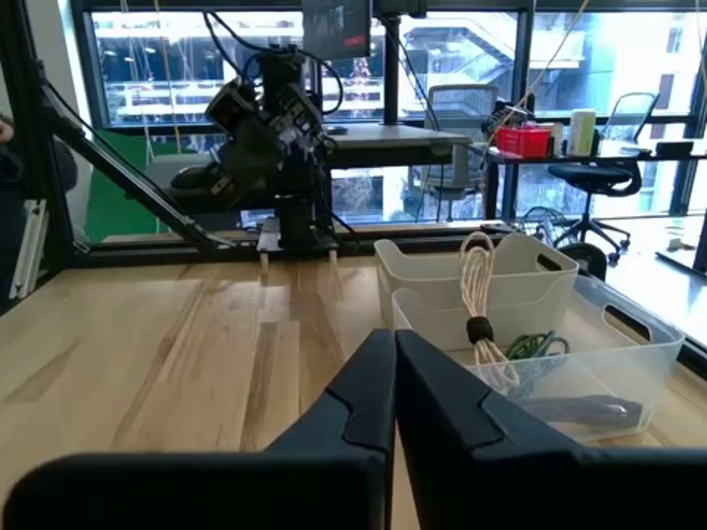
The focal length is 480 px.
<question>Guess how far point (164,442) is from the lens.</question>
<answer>about 36.1 centimeters</answer>
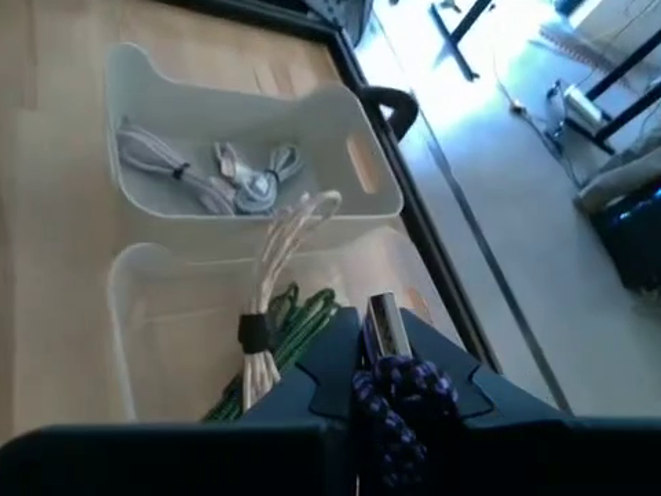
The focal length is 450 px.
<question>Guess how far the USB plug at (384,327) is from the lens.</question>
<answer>about 8.9 centimeters</answer>
